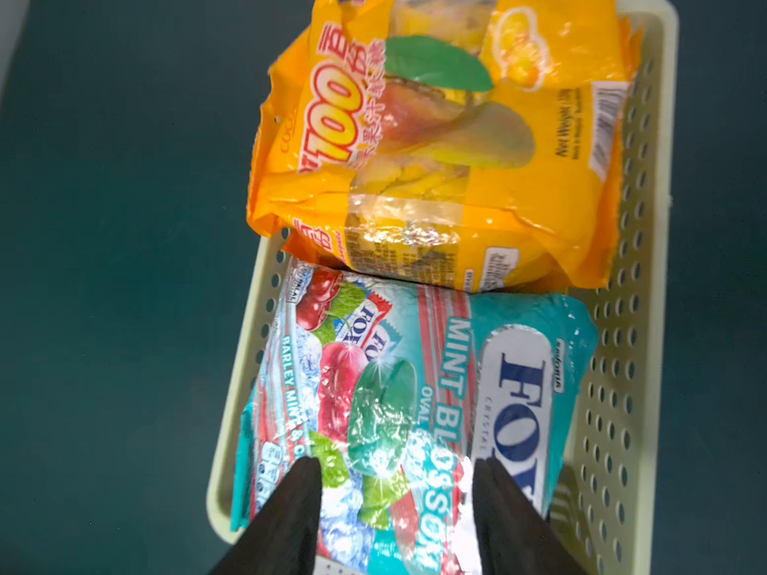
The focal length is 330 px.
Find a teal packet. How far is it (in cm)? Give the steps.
Pixel: (393, 379)
Edge pixels: (258, 377), (562, 463)
Span in pixels = sqrt((562 - 258)^2 + (463 - 377)^2) = 316 px
Physical span ≈ 14.6 cm
Distance = focal length * physical span / span in pixels = 330 * 14.6 / 316 = 15.2 cm
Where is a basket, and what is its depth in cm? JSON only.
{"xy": [624, 359], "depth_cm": 17.0}
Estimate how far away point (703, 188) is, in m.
0.228
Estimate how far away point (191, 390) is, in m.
0.297
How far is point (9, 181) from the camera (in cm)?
41.2
